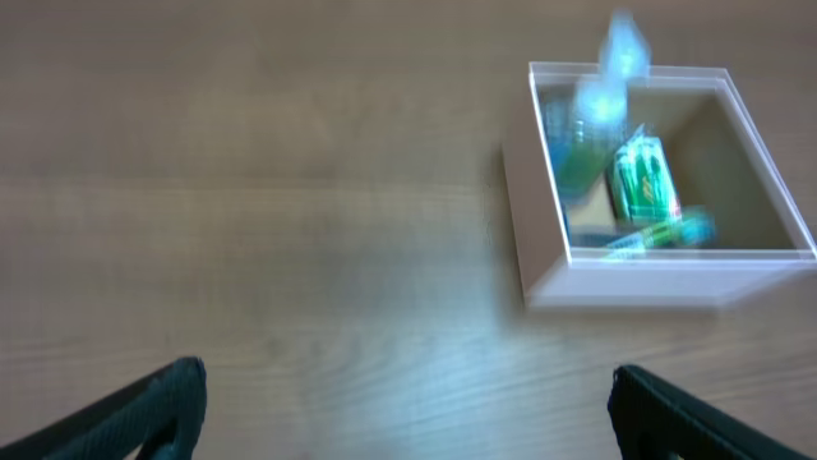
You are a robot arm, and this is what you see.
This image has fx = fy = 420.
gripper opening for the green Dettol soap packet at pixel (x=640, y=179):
0.061 m
